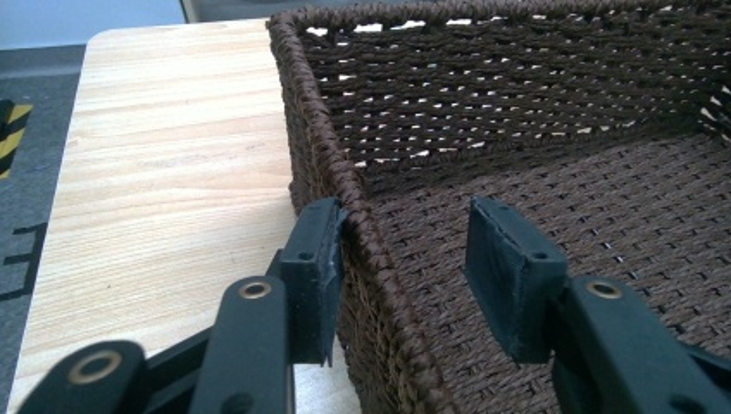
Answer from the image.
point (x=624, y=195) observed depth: 10.5 in
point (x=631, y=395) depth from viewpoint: 1.9 in
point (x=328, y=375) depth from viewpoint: 7.5 in
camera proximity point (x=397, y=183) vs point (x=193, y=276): point (x=193, y=276)
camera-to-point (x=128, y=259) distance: 8.8 in
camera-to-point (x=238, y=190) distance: 10.3 in
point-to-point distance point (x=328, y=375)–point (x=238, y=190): 5.5 in
